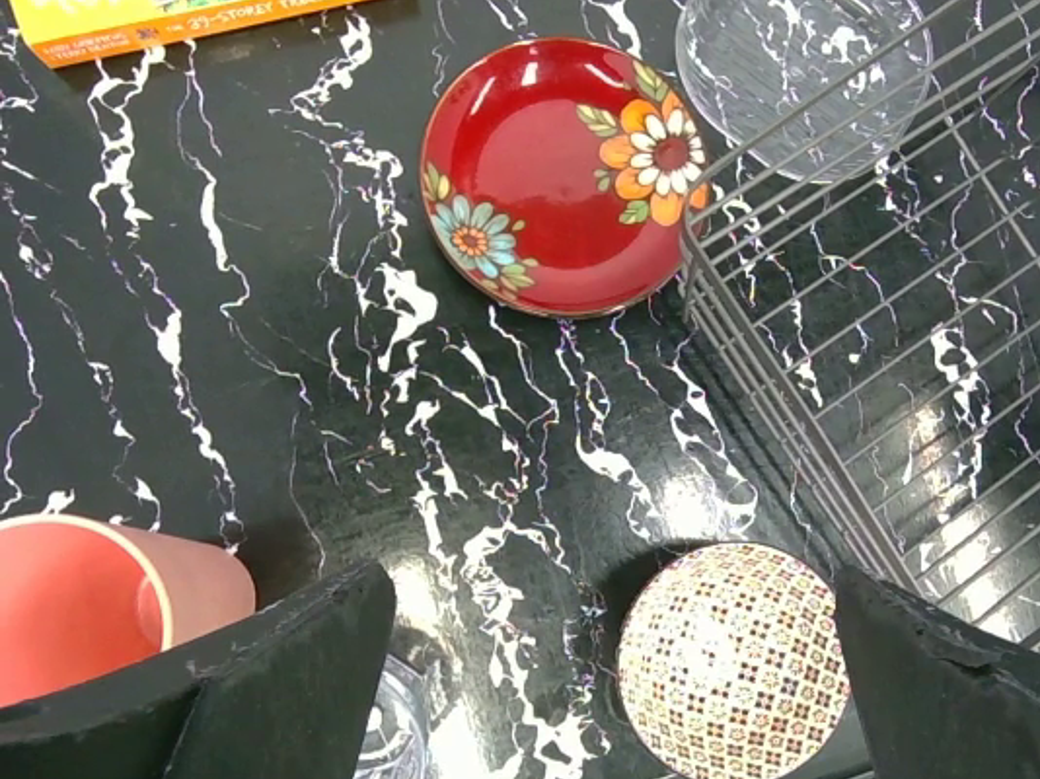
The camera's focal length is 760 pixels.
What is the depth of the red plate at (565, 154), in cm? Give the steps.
Physical span: about 15.6 cm
Edge pixels: (563, 39), (563, 316)
Span in the image = 316 - 39 = 277 px
Distance = focal length * physical span / span in the image = 760 * 15.6 / 277 = 42.8 cm
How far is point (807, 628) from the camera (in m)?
0.360
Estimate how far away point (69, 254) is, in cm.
39.4
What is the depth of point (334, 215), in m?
0.412
